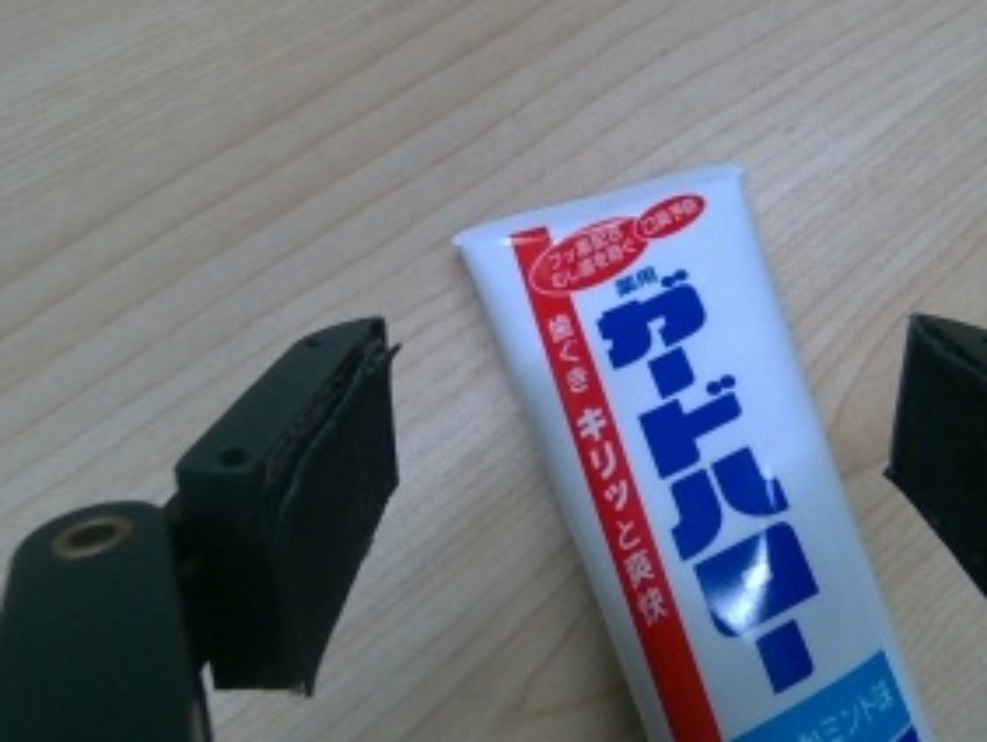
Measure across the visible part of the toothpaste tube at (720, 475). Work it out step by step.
Real span ≈ 4.8 cm
Endpoints: (572, 526), (823, 440)
Apparent span = sqrt((823 - 572)^2 + (526 - 440)^2) = 265 px
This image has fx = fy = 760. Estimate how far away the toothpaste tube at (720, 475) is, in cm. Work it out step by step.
Depth = focal length * real span / apparent span = 760 * 4.8 / 265 = 13.8 cm
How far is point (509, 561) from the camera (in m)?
0.146
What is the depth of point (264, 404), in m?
0.077
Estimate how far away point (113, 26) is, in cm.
17.6
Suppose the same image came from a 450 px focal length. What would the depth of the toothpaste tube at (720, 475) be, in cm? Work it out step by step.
Depth = focal length * real span / apparent span = 450 * 4.8 / 265 = 8.2 cm
